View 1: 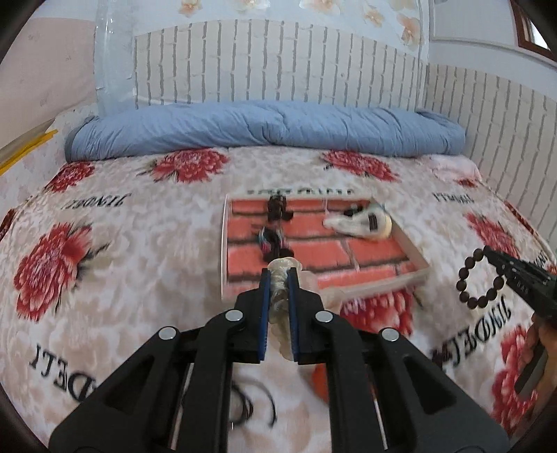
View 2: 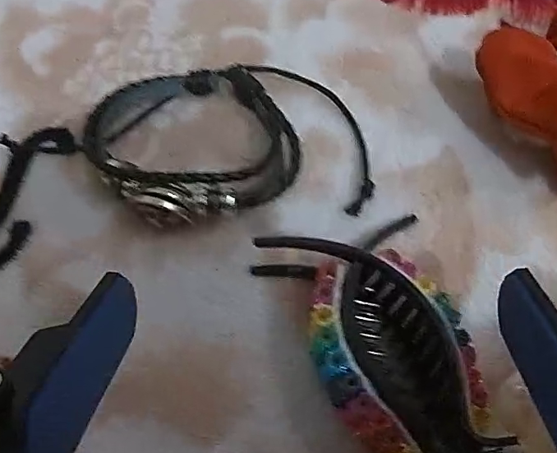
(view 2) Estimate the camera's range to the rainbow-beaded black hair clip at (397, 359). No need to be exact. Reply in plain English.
About 12 centimeters.
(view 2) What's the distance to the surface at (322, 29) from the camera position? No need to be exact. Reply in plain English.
Maybe 20 centimeters.
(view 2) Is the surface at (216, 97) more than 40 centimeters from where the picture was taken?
No
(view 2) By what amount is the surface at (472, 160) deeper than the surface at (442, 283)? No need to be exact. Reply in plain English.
About 2 centimeters.
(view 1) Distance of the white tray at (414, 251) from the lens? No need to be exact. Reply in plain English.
34 centimeters or so.
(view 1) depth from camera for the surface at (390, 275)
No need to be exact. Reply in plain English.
It's 32 centimeters away.
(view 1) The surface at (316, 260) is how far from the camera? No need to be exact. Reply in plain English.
Approximately 34 centimeters.
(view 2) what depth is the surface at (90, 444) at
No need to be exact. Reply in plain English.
12 centimeters, roughly.
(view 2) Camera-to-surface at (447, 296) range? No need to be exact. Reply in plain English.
It's about 13 centimeters away.
